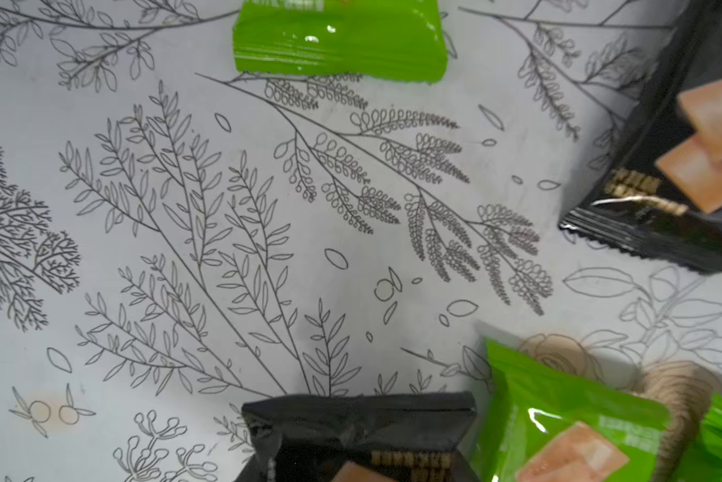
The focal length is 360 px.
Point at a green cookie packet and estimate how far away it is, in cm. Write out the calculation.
Location: (301, 31)
Edge pixels: (242, 7), (437, 7)
Size in pixels = 437 - 242 = 195 px
True size ≈ 4.6 cm
Depth = focal length · true size / size in pixels = 360 · 4.6 / 195 = 8.5 cm
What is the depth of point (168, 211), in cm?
10.5
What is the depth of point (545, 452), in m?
0.098
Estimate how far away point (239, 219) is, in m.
0.105
